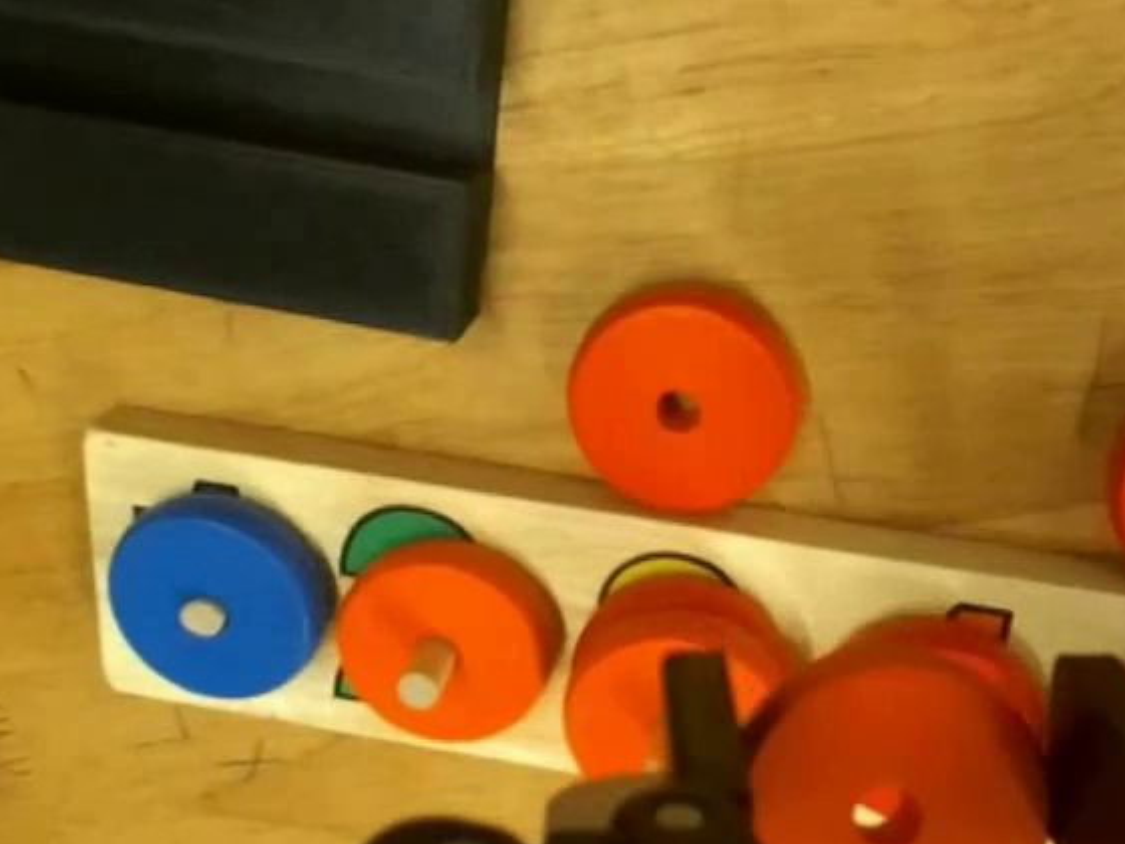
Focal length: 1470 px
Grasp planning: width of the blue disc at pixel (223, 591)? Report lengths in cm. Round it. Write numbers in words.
Four centimetres
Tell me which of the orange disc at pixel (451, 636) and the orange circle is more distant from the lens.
The orange disc
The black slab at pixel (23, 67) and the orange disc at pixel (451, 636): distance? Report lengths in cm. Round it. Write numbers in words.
Eleven centimetres
